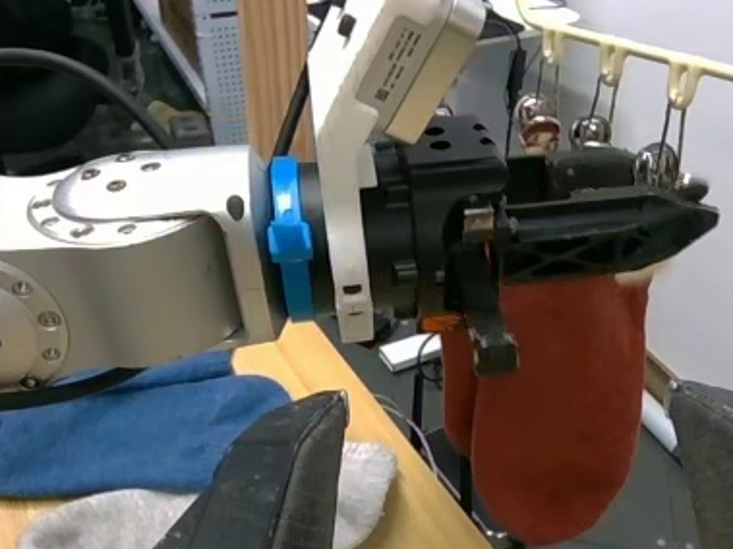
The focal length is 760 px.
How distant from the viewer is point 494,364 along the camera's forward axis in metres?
0.214

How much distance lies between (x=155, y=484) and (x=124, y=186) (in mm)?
225

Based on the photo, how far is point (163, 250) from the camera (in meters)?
0.218

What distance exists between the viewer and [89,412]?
45.7 cm

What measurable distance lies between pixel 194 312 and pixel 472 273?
8.5 centimetres

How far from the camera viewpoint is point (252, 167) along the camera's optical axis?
0.771 ft

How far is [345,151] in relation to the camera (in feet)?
0.686

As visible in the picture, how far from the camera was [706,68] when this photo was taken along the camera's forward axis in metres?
0.233

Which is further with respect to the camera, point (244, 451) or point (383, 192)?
point (383, 192)

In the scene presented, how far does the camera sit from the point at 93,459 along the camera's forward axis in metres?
0.428

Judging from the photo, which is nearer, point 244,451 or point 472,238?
point 244,451

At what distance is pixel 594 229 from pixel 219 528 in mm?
185

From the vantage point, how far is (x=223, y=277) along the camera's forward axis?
23.4 centimetres

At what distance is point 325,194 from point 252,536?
0.155 metres

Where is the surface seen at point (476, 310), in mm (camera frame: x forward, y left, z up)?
(228, -33, -11)

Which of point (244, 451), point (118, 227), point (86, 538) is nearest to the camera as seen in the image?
point (244, 451)

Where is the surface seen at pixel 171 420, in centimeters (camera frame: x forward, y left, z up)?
(45.2, 11.5, -8.6)
